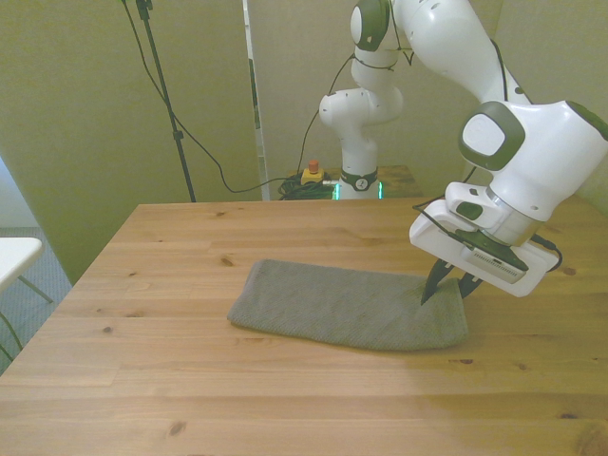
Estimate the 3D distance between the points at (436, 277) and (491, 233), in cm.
12.0
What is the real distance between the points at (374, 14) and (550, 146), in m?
0.445
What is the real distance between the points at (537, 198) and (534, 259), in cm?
10.7
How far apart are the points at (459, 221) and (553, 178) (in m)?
0.122
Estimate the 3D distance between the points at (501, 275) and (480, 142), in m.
0.199
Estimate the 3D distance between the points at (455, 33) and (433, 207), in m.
0.293
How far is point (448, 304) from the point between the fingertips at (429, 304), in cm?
3.3
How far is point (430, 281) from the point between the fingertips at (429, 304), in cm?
5.5
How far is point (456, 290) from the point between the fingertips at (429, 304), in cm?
5.7
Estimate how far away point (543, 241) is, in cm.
52.7
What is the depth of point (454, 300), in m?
0.602
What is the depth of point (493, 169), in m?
0.508
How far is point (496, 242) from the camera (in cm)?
51.8
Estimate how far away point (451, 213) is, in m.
0.522
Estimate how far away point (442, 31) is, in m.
0.604
